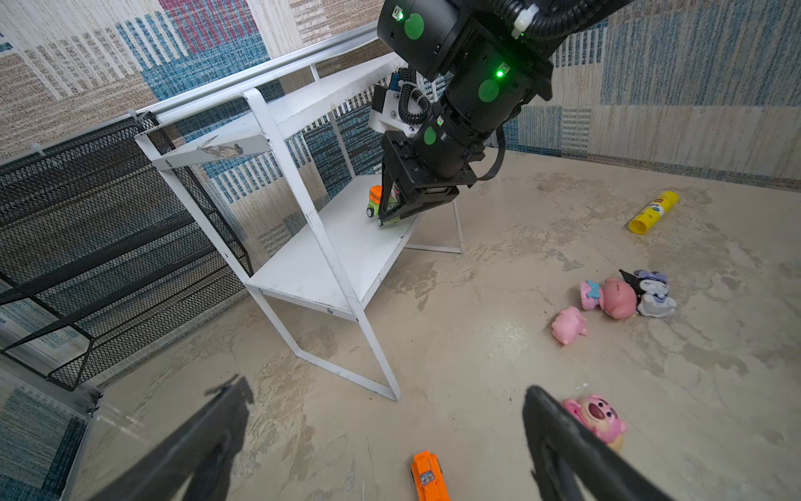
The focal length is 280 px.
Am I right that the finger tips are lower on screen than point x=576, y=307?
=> Yes.
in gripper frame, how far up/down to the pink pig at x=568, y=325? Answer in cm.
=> Go 15.5 centimeters down.
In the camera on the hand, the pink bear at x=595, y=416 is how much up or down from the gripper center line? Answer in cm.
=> Moving 17.0 centimeters down aligns it.
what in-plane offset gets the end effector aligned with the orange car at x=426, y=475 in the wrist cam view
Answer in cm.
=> Shift 4.4 centimeters right and 23.1 centimeters down.
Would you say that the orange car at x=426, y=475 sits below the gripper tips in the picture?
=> Yes.
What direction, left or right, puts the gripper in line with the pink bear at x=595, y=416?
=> The answer is right.
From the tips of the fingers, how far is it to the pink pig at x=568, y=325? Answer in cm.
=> It measures 34.6 centimeters.
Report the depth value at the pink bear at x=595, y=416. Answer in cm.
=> It's 26.5 centimeters away.
